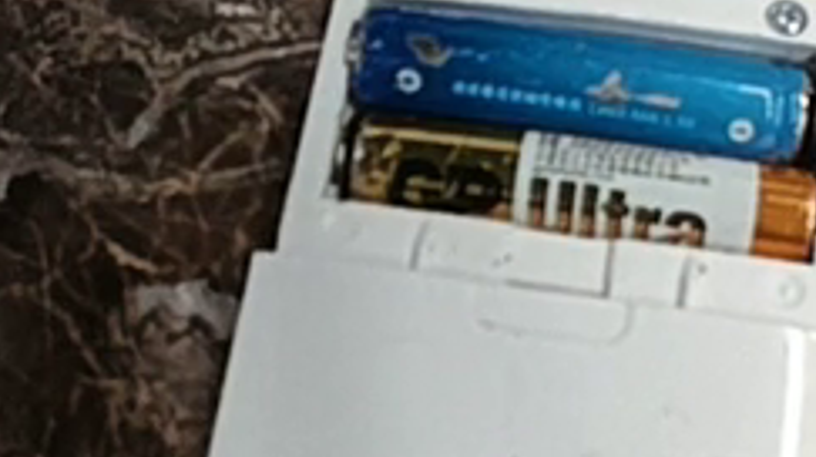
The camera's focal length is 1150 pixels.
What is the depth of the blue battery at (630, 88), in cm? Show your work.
Actual size ≈ 4.3 cm
Edge pixels: (358, 53), (811, 112)
Size in pixels = √((811 − 358)² + (112 − 53)²) = 457 px
Distance from the camera = focal length × actual size / size in pixels = 1150 × 4.3 / 457 = 10.8 cm
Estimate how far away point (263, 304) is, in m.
0.101
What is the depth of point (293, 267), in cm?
10.2
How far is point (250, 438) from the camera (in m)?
0.098
